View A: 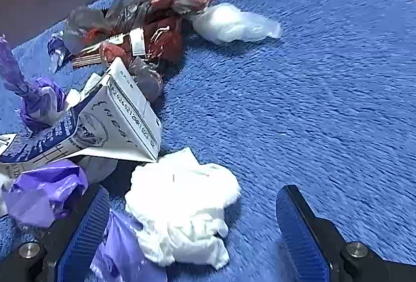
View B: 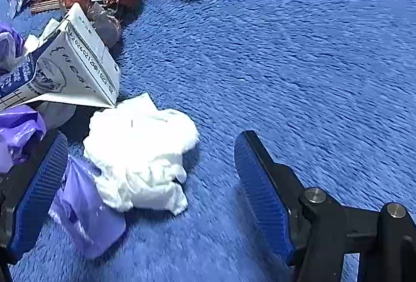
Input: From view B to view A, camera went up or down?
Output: up
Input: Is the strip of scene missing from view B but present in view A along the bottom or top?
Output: top
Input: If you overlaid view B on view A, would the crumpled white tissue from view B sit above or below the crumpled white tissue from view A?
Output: above
